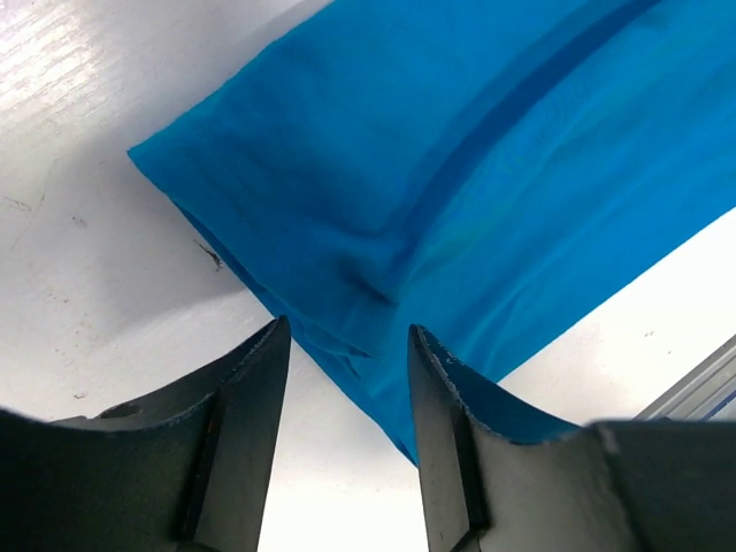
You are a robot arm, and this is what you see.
The t-shirt seen at (460, 150) and the spot at pixel (316, 327): distance, in cm? No need to be exact. Say it as you would aloud.
nine centimetres
Which is more close to camera, the spot at pixel (33, 503) or the t-shirt seen at (460, 150)?
the spot at pixel (33, 503)
camera to the spot at pixel (316, 327) distance pls
In cm, please. No need to be exact. Say it as you would aloud.
seventeen centimetres
